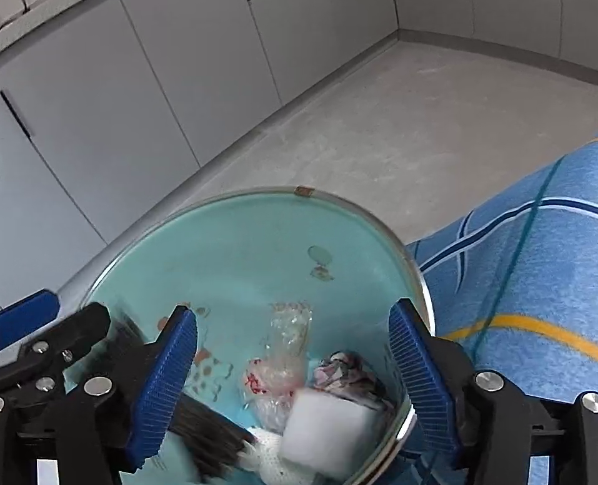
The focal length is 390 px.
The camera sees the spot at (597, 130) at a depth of 1.016 m.
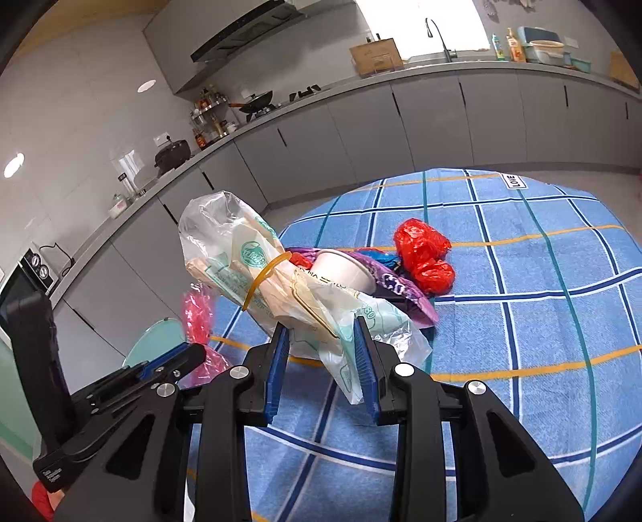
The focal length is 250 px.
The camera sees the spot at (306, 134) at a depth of 1.548 m.
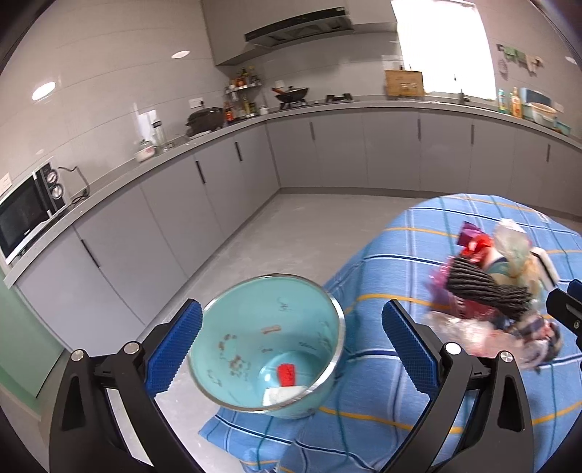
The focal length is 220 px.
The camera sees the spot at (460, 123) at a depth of 1.085 m.
